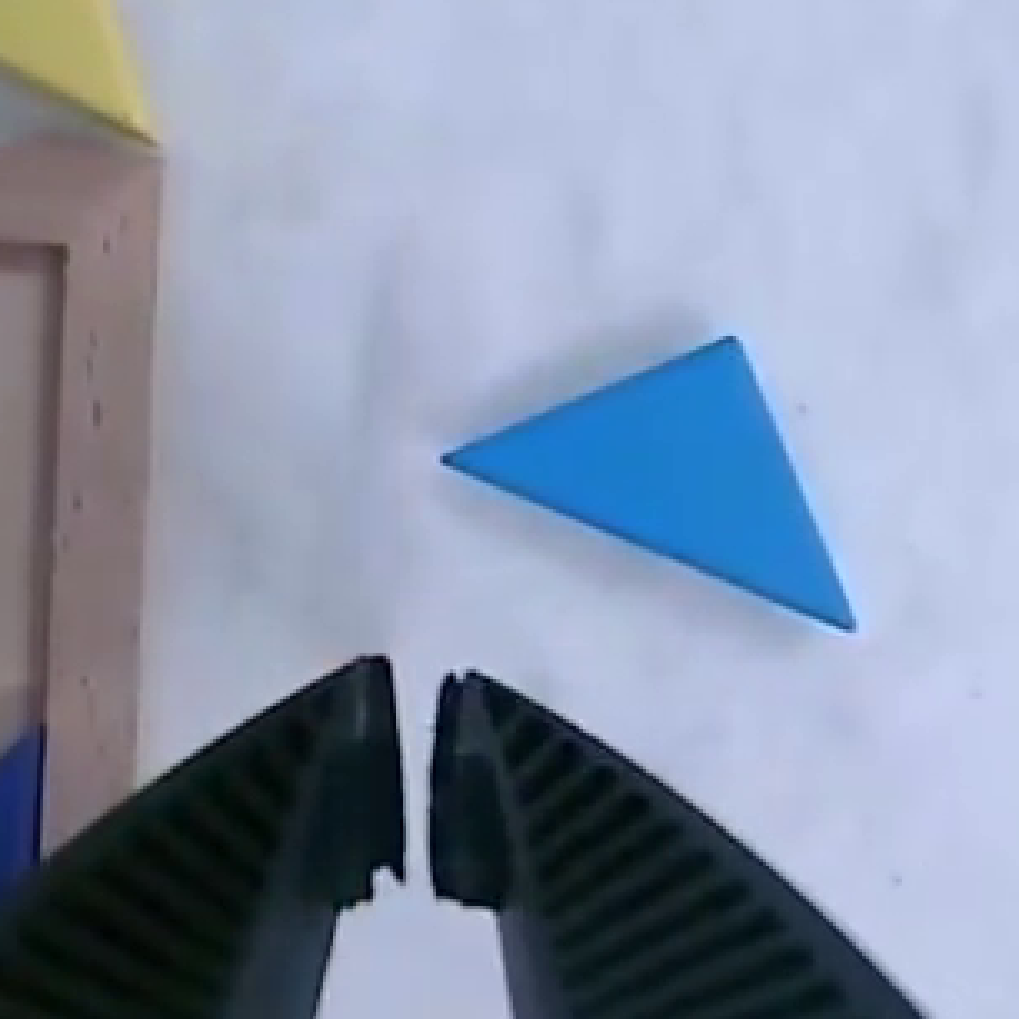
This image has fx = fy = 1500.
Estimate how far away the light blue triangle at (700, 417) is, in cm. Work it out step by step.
Physical span ≈ 2.5 cm
Endpoints: (646, 548), (733, 339)
Apparent span = √((733 − 646)² + (548 − 339)²) = 226 px
Distance = focal length × physical span ÷ apparent span = 1500 × 2.5 ÷ 226 = 16.6 cm
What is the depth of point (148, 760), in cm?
17.0
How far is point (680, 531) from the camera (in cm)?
16.2
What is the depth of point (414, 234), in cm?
16.9
